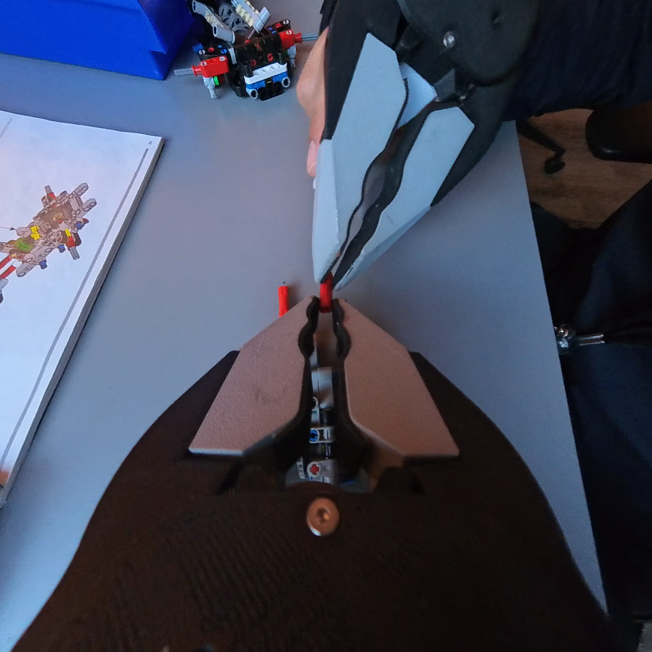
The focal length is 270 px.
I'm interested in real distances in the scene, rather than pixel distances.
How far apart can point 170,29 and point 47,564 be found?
0.380 metres

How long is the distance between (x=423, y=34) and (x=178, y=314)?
19.6cm

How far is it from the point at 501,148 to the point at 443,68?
160 millimetres

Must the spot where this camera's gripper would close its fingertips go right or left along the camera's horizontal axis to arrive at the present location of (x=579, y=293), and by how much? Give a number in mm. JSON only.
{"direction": "right", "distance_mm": 229}

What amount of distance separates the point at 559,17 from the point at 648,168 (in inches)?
62.60

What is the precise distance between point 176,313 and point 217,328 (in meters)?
0.031

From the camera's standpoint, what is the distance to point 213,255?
7.95 inches

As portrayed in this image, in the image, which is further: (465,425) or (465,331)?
(465,331)

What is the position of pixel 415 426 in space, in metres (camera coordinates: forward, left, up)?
(0.071, -0.023, -0.026)

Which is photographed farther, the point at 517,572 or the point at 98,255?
the point at 98,255

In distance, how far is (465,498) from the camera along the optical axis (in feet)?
0.184

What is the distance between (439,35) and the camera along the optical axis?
0.368ft

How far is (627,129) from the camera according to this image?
0.957 ft

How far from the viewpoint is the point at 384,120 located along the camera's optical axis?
121mm

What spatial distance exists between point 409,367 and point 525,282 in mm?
174

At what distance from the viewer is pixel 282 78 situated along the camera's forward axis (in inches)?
9.54

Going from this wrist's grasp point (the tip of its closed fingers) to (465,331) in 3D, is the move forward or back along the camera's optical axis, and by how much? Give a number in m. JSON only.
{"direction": "forward", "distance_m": 0.040}

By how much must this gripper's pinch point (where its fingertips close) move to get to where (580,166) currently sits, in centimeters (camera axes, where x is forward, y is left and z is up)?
(98.6, -106.0, 64.8)

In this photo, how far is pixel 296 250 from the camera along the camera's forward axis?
0.206 meters

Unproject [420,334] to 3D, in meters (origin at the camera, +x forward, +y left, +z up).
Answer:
(0.190, -0.066, -0.006)

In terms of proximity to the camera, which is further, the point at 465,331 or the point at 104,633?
the point at 465,331

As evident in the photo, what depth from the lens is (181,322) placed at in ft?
0.612

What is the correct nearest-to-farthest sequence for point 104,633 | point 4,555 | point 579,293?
1. point 104,633
2. point 4,555
3. point 579,293

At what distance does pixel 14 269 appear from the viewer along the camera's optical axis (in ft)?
0.617

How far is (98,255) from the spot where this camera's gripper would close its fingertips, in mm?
170

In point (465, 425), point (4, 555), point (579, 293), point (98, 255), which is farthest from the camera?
point (579, 293)

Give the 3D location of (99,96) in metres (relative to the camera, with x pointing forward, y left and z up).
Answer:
(0.242, 0.200, 0.202)
